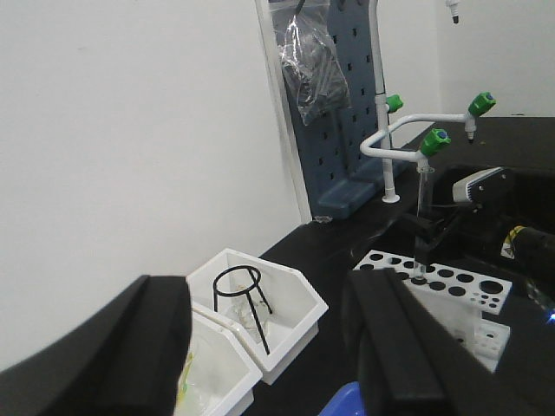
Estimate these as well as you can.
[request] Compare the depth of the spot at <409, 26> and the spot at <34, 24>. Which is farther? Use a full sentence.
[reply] Seen from the camera, of the spot at <409, 26> and the spot at <34, 24> the further one is the spot at <409, 26>.
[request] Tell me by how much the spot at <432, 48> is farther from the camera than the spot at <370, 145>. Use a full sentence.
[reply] Depth-wise, the spot at <432, 48> exceeds the spot at <370, 145> by 54.1 centimetres.
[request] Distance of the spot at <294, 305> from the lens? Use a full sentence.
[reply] The camera depth at the spot at <294, 305> is 73.1 centimetres.
